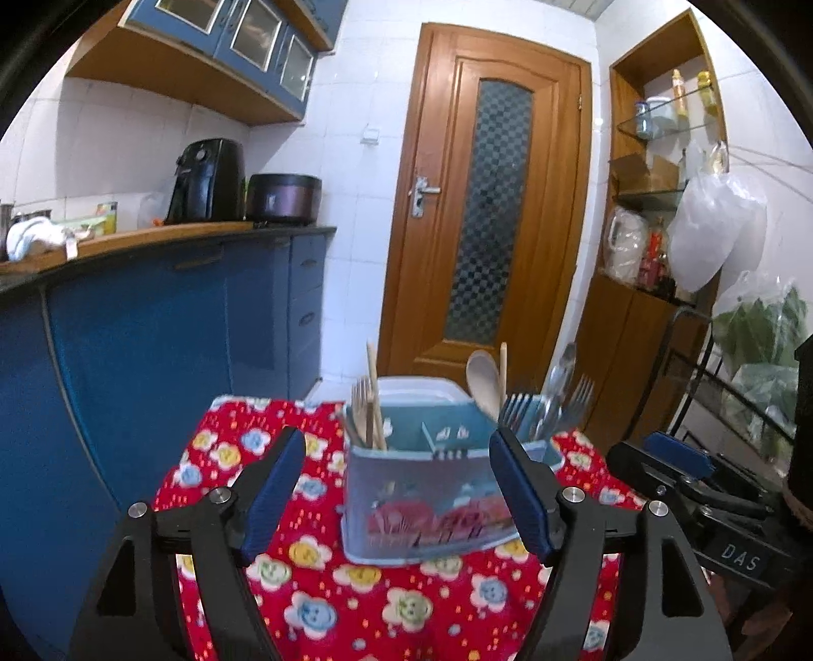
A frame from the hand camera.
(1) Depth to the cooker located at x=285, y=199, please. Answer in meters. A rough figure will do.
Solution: 1.04
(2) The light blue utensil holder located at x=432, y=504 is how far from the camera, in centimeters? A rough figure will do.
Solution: 21
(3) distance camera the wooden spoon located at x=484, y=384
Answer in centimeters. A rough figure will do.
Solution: 25
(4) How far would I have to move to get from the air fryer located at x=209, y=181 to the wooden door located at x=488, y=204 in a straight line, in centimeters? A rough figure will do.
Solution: 111
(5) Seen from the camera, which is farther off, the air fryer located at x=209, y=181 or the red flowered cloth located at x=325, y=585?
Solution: air fryer
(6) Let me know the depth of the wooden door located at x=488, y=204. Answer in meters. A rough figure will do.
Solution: 1.25
